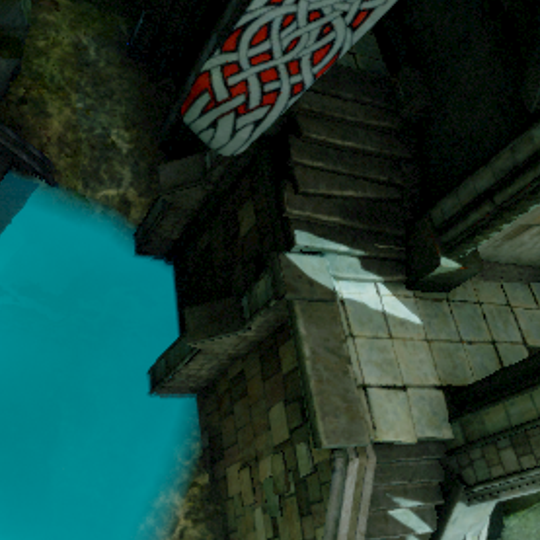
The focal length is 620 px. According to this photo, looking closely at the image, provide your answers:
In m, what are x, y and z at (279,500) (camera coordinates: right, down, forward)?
(0.14, 3.72, 10.67)

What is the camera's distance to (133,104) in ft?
53.1

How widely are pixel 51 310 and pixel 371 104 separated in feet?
27.0

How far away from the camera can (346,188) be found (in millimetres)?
10926

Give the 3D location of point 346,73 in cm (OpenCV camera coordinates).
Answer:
(144, -378, 1160)

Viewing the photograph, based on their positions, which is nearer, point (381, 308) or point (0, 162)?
point (381, 308)

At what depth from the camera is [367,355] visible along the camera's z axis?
10182mm

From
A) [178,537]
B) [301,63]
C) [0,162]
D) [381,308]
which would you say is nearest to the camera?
[301,63]

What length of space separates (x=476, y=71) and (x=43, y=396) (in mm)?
10548

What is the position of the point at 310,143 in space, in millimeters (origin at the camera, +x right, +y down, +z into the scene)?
(710, -2265, 10827)

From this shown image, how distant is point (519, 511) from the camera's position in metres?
11.6

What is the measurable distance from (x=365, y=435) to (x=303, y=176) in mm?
4225

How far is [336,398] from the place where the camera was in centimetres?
949

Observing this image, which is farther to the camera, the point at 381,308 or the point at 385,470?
the point at 381,308

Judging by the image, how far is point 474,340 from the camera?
456 inches

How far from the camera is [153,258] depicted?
599 inches

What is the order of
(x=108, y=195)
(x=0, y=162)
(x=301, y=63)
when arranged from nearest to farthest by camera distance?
(x=301, y=63), (x=0, y=162), (x=108, y=195)

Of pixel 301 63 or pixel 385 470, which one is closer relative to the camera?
pixel 301 63

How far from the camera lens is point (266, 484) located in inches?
434

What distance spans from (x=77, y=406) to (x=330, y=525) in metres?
6.22

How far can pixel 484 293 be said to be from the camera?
12334 millimetres

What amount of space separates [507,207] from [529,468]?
3.78m

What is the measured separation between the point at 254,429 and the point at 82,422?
12.7 feet
